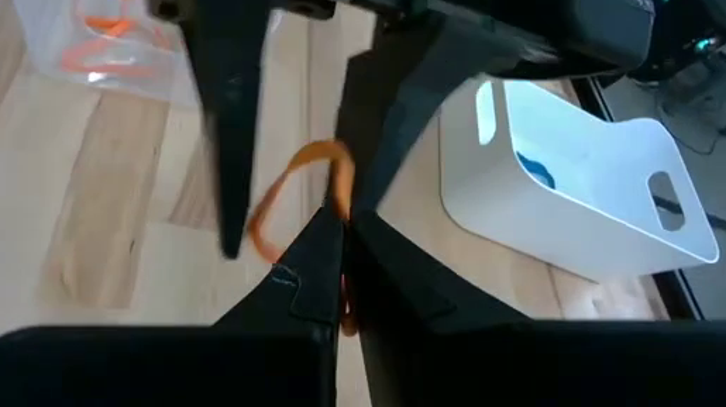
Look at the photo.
camera range to the white basket at pixel (x=587, y=226) (m): 0.314
the white basket at pixel (x=587, y=226) length (m): 0.211
